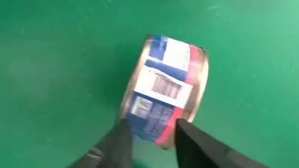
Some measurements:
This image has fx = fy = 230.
(1) Set the gripper width for the tipped blue-and-red can at (165, 89): how wide is it (inches)? Reply in plain English.
Solution: I'd estimate 1.5 inches.
(2) What would a ruler say the tipped blue-and-red can at (165, 89) is, lengthwise (inches)? Reply in plain English.
Solution: Probably 2.3 inches.
(3) Work out how far the tipped blue-and-red can at (165, 89) is from the camera's viewpoint. In inches, please. Reply in plain English.
Solution: Close to 4.7 inches.
